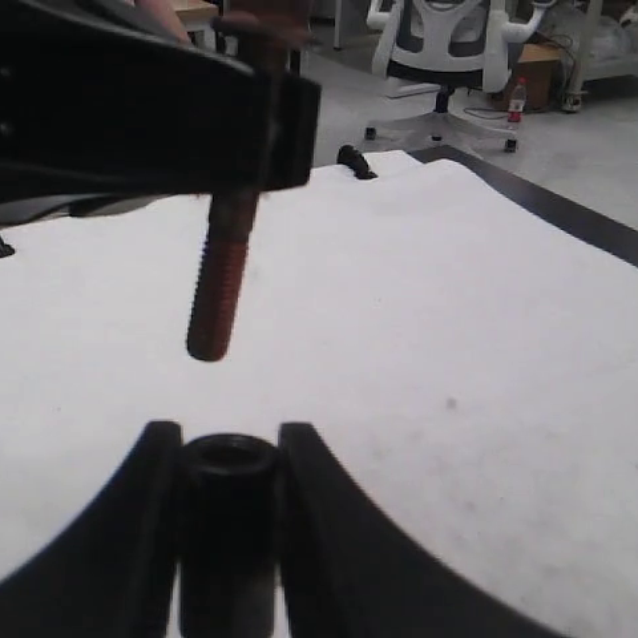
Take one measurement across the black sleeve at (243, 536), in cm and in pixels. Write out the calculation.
Real span ≈ 1.6 cm
Edges: (182, 534), (277, 538)
Span in pixels = √((277 − 182)² + (538 − 534)²) = 95 px
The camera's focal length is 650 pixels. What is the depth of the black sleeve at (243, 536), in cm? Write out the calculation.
Depth = focal length × real span ÷ span in pixels = 650 × 1.6 ÷ 95 = 10.9 cm
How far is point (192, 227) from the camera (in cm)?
63.7
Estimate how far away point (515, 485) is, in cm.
35.9
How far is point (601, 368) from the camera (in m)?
0.439
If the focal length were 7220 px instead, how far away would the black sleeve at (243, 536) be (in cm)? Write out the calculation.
Depth = focal length × real span ÷ span in pixels = 7220 × 1.6 ÷ 95 = 121.6 cm
